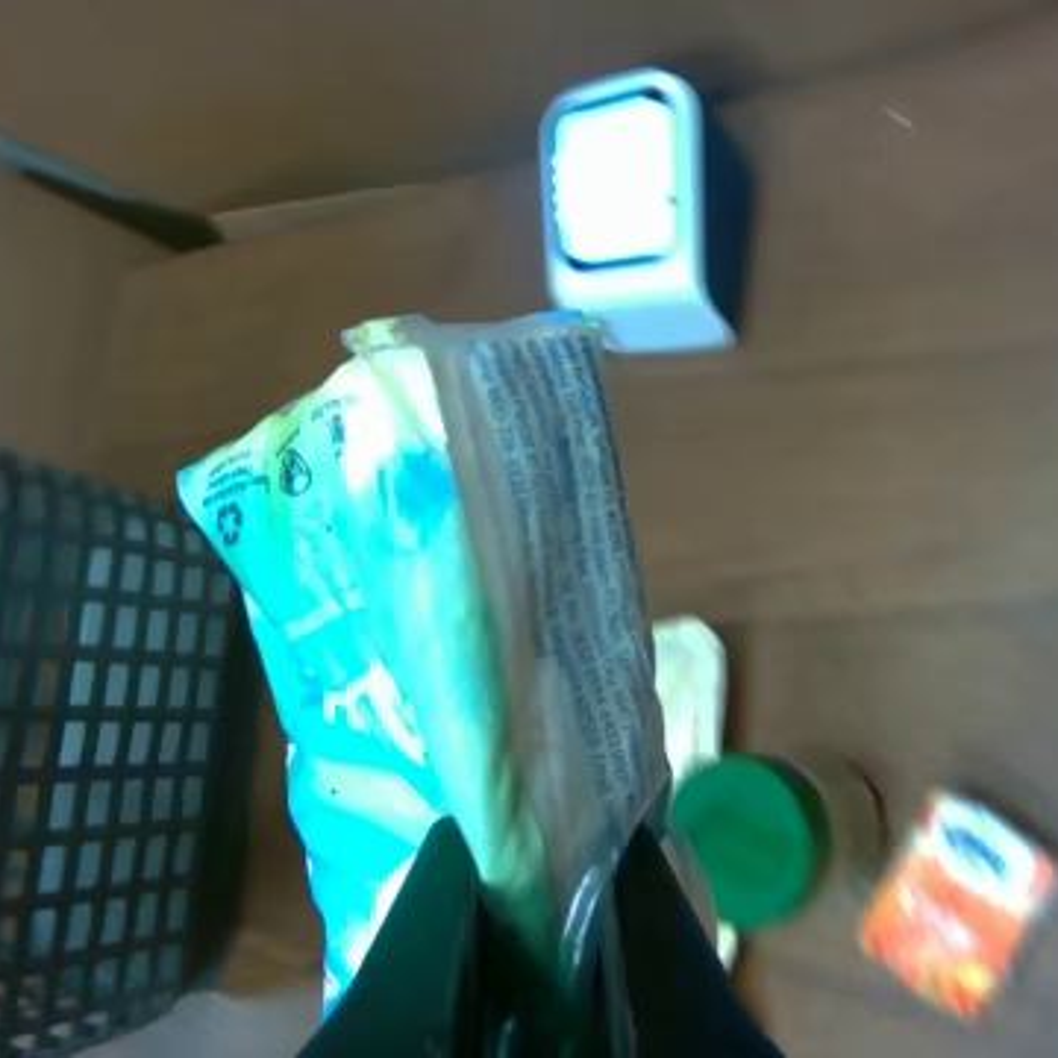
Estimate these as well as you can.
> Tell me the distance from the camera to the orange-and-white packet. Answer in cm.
36.7 centimeters
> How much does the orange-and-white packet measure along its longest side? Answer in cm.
7.6 centimeters
